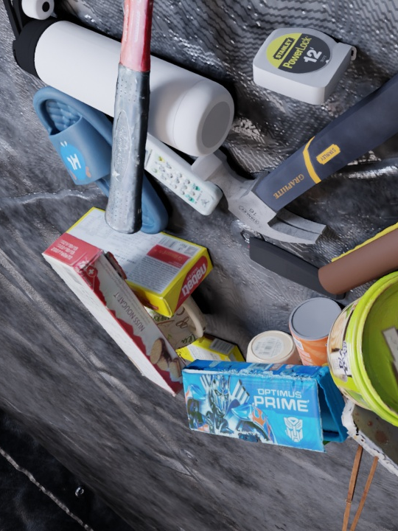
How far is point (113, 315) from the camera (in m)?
0.825
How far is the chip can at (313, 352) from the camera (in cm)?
83.5
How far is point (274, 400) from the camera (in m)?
0.798
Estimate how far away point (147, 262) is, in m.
0.855
